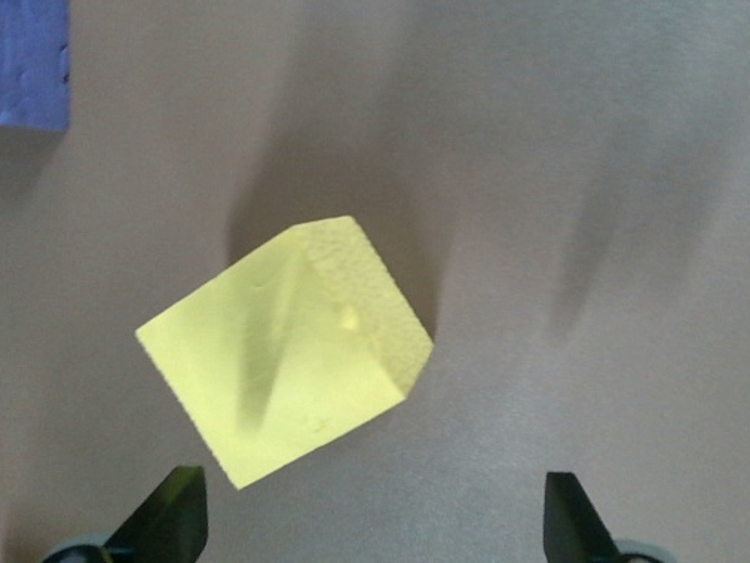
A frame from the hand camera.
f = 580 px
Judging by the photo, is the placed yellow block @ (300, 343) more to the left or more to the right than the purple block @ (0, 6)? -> Right.
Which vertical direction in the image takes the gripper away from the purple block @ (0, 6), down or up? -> Down.
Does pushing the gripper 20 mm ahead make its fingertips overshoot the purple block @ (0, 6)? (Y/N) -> N.
